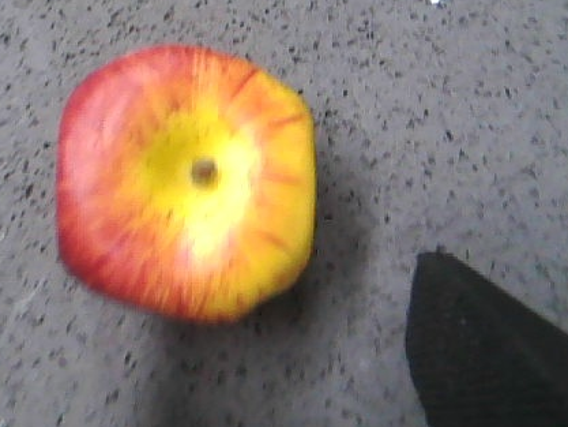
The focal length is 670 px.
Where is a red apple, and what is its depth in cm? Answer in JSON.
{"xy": [185, 161], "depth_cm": 15.7}
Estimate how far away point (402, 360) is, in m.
0.211
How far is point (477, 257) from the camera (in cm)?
22.0
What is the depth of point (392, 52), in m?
0.234
